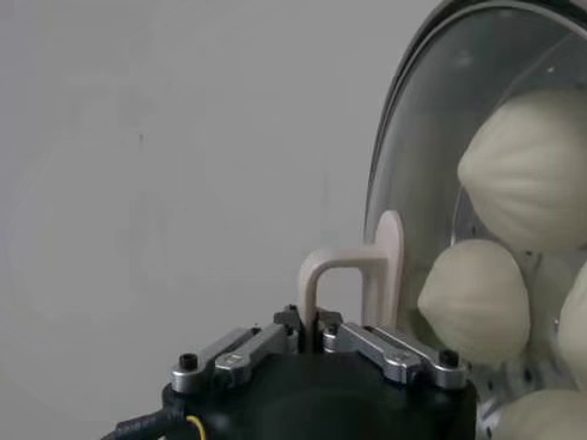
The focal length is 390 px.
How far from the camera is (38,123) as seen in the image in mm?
462

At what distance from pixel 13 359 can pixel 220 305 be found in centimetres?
27.3

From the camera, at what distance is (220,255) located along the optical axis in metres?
0.483

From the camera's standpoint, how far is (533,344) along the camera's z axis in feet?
0.751

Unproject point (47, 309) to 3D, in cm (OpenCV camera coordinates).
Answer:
(-30.9, 11.1, 48.1)

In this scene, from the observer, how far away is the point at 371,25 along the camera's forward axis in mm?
462

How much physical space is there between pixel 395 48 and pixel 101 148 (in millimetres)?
370

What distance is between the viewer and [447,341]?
26.6 cm

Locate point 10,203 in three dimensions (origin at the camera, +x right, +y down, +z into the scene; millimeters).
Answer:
(-346, -20, 469)

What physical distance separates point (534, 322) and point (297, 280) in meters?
0.294

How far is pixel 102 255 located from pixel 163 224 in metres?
0.085

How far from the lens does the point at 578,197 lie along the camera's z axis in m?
0.166

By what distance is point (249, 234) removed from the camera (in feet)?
1.584

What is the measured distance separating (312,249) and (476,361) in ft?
0.839

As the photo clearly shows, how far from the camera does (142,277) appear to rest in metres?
0.482

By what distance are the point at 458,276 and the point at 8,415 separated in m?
0.570

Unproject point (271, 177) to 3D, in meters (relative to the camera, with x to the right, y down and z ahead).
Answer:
(-0.027, -0.051, 0.480)

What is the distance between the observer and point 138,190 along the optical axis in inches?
18.72
